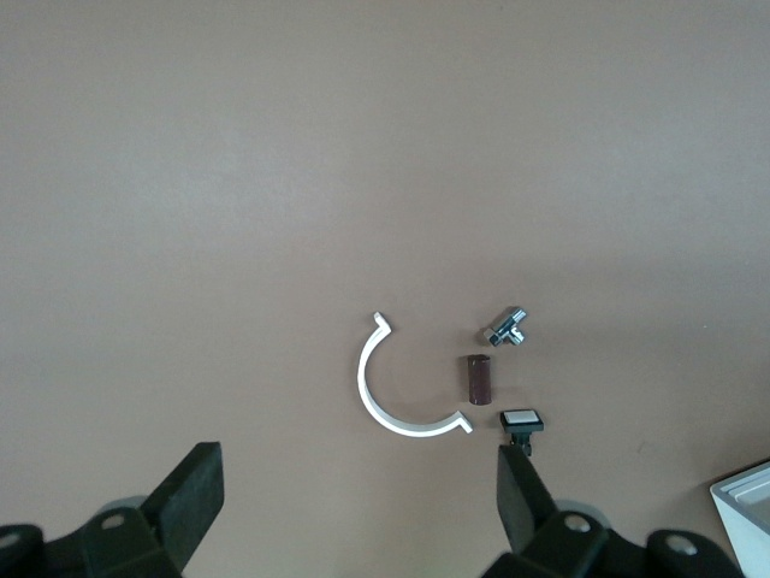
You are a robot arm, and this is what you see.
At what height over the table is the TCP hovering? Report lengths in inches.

17.6 in

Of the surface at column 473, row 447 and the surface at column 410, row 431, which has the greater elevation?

the surface at column 410, row 431

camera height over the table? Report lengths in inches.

23.7 in

